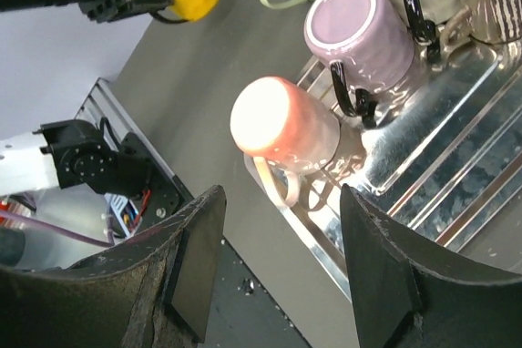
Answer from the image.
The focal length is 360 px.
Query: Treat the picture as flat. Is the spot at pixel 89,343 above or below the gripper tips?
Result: The spot at pixel 89,343 appears below the gripper tips in the picture.
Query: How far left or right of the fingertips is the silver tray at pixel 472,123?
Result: The left-right offset of the silver tray at pixel 472,123 with respect to the end effector is 16.9 centimeters right.
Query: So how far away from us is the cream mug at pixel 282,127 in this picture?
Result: The depth of the cream mug at pixel 282,127 is 32.6 centimeters.
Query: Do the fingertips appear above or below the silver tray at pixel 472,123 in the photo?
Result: The fingertips appear below the silver tray at pixel 472,123 in the photo.
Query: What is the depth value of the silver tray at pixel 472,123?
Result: From where the picture was taken, the silver tray at pixel 472,123 is about 32.2 centimeters away.
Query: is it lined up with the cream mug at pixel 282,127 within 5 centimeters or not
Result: No
